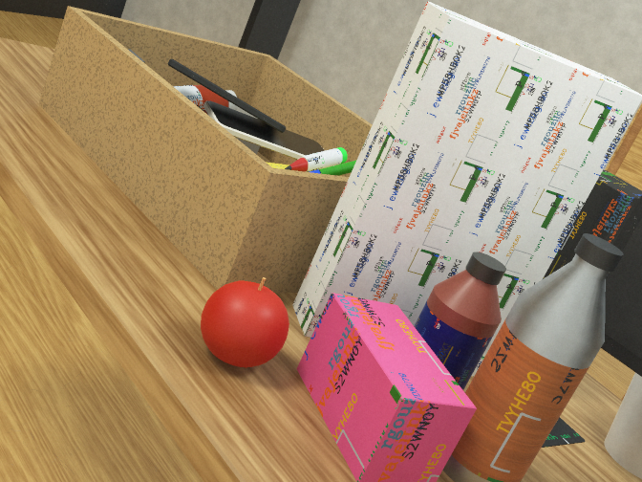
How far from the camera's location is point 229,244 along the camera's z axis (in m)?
0.756

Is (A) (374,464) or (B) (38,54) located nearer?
(A) (374,464)

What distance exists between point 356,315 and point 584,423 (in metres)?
0.304

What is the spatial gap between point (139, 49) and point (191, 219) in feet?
1.101

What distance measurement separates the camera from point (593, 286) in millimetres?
593

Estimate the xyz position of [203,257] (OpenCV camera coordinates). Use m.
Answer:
(-0.105, 0.015, 0.781)

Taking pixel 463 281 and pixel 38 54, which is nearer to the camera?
pixel 463 281

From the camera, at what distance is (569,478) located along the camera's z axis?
28.10 inches

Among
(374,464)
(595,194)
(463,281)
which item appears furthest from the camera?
(595,194)

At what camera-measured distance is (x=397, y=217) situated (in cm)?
72.0

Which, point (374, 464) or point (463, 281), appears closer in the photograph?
point (374, 464)

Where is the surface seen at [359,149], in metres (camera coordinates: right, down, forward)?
(0.047, -0.110, 1.042)

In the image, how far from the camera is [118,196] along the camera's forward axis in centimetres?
86.4

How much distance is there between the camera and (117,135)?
888mm

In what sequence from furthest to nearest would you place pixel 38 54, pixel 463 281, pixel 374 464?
pixel 38 54 → pixel 463 281 → pixel 374 464

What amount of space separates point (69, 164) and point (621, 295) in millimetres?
548

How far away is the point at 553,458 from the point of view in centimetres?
73.4

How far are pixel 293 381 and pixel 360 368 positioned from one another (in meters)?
0.084

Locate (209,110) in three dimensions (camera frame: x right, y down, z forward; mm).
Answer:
(-123, -144, 959)

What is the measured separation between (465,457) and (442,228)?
0.645ft

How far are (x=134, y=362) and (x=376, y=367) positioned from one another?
18.3 centimetres

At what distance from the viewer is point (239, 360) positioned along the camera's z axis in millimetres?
641

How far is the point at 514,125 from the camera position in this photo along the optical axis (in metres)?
0.705
